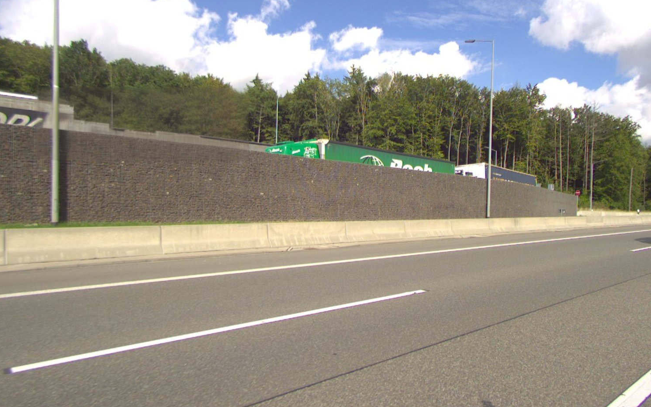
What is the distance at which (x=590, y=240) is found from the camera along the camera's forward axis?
61.8 ft

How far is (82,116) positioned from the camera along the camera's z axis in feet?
56.5

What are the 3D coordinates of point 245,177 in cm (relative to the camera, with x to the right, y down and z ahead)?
(-334, -103, 1817)

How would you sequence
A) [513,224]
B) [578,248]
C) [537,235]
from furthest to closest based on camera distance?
1. [513,224]
2. [537,235]
3. [578,248]

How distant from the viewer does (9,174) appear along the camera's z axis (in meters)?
13.1

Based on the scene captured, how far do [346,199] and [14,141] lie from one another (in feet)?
44.5

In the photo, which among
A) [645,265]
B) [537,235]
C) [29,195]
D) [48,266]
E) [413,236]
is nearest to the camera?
[48,266]

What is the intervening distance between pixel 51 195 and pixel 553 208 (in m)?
40.3

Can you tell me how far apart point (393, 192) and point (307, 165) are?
19.9 ft

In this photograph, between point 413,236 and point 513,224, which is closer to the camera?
point 413,236

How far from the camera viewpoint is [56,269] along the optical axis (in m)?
9.72

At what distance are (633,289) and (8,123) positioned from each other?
1913 cm

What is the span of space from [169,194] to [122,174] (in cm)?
176

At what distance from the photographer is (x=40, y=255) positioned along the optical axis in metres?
10.3

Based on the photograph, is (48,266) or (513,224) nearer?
(48,266)

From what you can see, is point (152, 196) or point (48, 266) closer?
point (48, 266)

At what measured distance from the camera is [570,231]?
84.4ft

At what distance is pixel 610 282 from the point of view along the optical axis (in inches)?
330

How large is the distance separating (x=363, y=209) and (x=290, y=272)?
1341 cm

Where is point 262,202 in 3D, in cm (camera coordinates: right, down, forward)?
(-268, -2, 1869)

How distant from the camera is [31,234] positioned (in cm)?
1032

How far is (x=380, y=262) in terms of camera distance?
1101 centimetres

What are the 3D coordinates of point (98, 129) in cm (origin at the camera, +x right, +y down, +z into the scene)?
(-910, -285, 1761)
